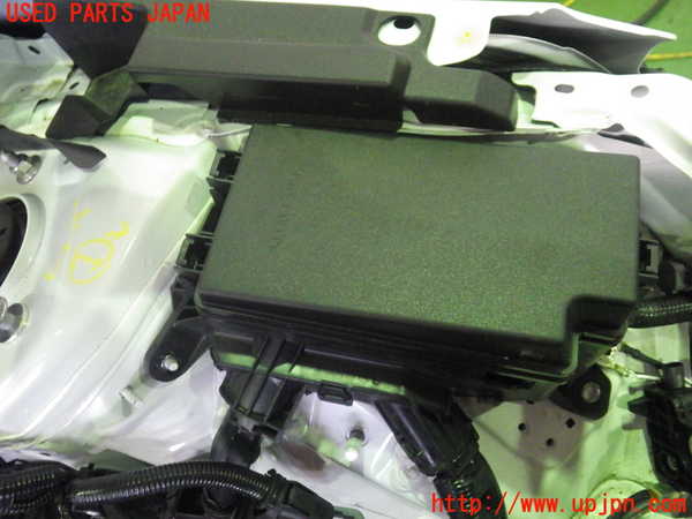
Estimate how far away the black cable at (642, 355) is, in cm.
47.4
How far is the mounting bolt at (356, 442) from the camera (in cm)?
51.4
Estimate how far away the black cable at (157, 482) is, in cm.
50.1
